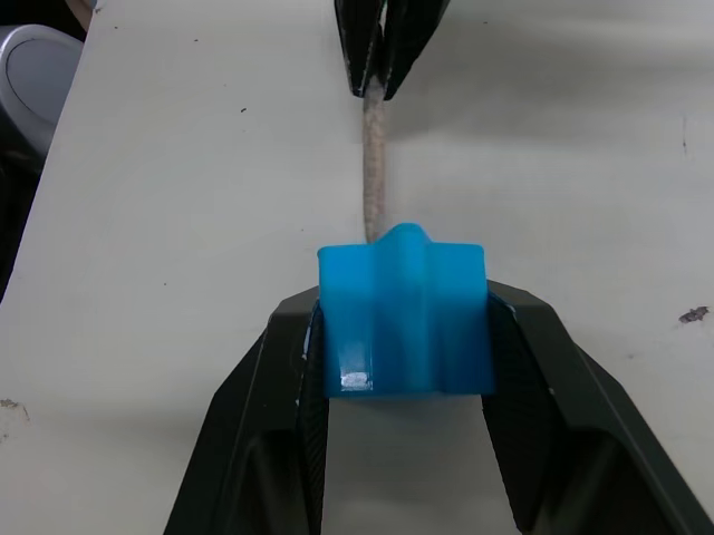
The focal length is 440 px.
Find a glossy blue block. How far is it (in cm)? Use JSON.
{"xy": [403, 298], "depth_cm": 7.7}
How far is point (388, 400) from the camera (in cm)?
9.0
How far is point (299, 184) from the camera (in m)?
0.114
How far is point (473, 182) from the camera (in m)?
0.112
